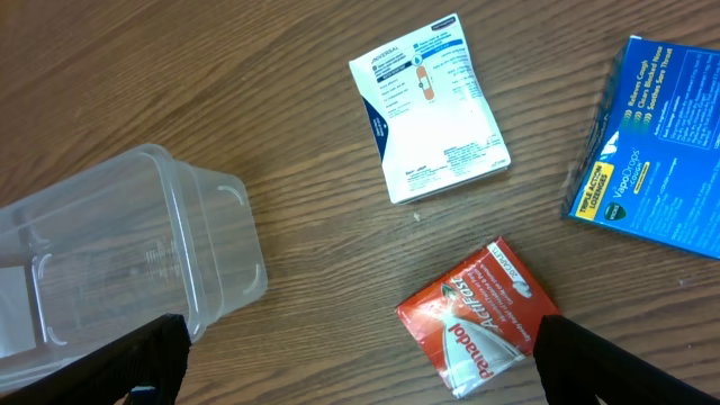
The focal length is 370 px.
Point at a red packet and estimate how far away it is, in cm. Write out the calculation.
Location: (470, 318)
Edge pixels: (427, 356), (534, 281)
Size in pixels = √((534 - 427)² + (356 - 281)²) = 131 px
Physical size ≈ 8.4 cm
Depth = focal length · physical size / size in pixels = 370 · 8.4 / 131 = 23.7 cm
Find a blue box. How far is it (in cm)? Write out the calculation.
Location: (644, 191)
Edge pixels: (639, 237), (692, 47)
Size in pixels = √((692 - 639)² + (237 - 47)²) = 197 px
Physical size ≈ 11.2 cm
Depth = focal length · physical size / size in pixels = 370 · 11.2 / 197 = 21.0 cm
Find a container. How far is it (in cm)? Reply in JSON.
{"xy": [131, 246], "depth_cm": 36.8}
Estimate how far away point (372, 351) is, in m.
0.286
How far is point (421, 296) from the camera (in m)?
0.245
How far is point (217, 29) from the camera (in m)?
0.346
